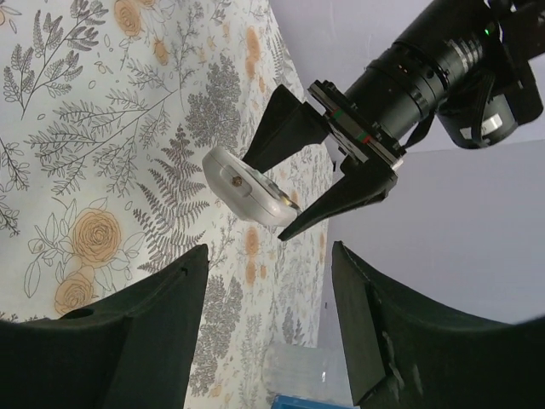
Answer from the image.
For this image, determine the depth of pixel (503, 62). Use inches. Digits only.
9.5
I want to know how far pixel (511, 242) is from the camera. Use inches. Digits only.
26.9
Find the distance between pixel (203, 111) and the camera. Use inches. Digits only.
14.0
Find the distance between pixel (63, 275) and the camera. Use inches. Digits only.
8.2
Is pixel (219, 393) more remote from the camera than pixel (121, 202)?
Yes.
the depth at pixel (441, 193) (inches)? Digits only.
31.2
